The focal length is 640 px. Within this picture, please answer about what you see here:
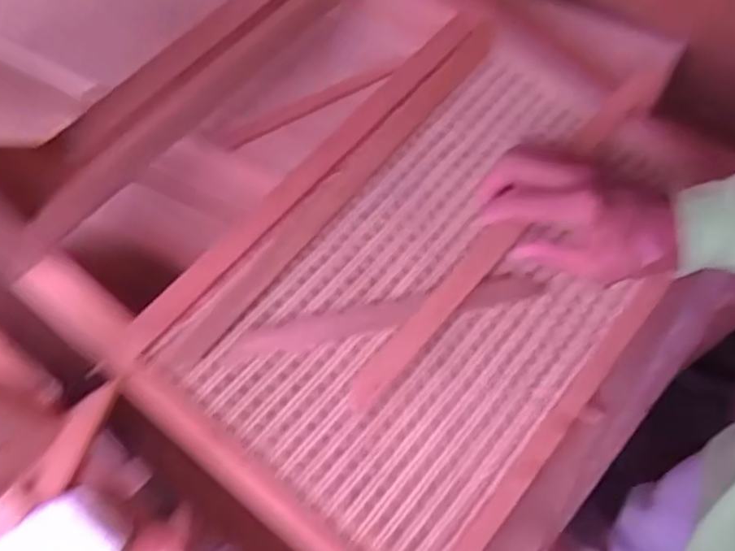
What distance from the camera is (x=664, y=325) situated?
22.38 inches

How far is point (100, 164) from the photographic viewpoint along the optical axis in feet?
1.768

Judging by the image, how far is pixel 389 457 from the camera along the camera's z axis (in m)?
0.476

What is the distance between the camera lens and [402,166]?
562mm

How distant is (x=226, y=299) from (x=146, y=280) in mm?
165

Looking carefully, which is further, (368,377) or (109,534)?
(368,377)

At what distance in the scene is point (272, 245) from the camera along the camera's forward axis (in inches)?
20.21

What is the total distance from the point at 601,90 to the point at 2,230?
0.550m

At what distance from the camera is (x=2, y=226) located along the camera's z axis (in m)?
0.468

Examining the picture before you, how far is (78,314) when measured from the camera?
0.486 m

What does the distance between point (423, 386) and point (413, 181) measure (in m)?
0.180

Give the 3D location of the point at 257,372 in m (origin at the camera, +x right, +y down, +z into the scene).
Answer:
(-0.084, 0.074, 0.487)

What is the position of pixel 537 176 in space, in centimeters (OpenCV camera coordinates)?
(12.6, -7.4, 47.3)

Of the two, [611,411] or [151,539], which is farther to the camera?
[611,411]

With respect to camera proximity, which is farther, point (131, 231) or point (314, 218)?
point (131, 231)

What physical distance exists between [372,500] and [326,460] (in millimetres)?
44

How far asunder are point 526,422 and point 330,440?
6.08 inches

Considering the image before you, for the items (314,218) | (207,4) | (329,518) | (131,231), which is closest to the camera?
(329,518)

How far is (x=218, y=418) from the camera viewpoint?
0.470m

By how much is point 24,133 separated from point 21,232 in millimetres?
291

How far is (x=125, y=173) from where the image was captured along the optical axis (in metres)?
0.564

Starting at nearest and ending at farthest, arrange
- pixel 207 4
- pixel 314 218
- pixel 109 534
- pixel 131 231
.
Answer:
pixel 109 534
pixel 314 218
pixel 131 231
pixel 207 4

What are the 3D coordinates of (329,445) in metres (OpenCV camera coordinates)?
(-0.028, 0.127, 0.474)
